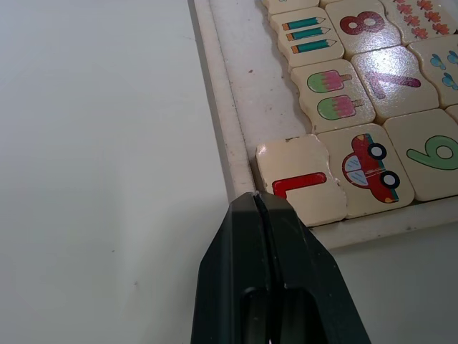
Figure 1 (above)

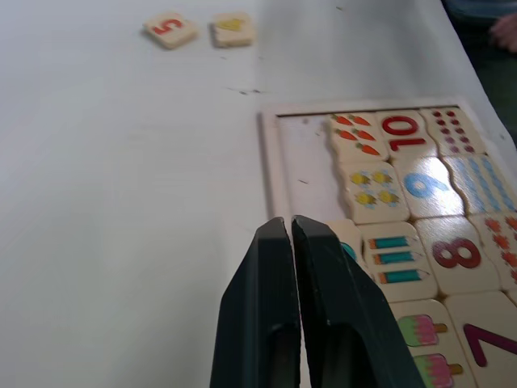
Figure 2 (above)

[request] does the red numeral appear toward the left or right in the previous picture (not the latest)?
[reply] right
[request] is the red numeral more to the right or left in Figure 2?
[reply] right
